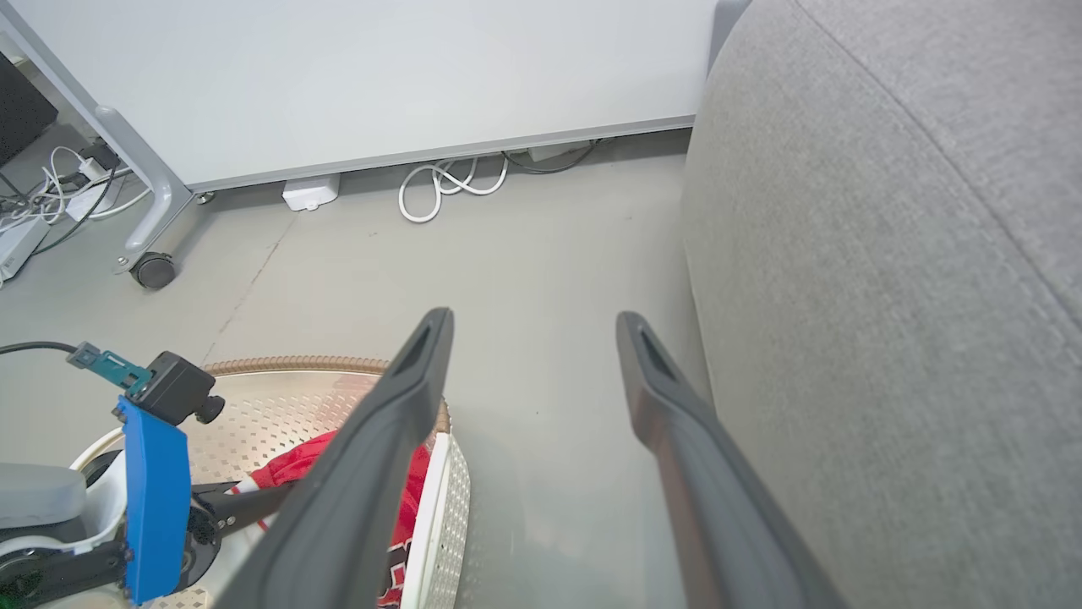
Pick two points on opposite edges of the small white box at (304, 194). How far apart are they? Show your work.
Physical size ≈ 9.8 cm
Edge pixels: (283, 197), (337, 190)
Size in pixels = sqrt((337 - 283)^2 + (197 - 190)^2) = 54 px
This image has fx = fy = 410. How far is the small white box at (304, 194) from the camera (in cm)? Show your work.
Depth = focal length * physical size / size in pixels = 410 * 9.8 / 54 = 74.4 cm
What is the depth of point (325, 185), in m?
0.761
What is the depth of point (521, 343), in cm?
51.8
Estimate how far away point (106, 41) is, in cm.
54.4
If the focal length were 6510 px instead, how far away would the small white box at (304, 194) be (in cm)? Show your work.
Depth = focal length * physical size / size in pixels = 6510 * 9.8 / 54 = 1181.4 cm
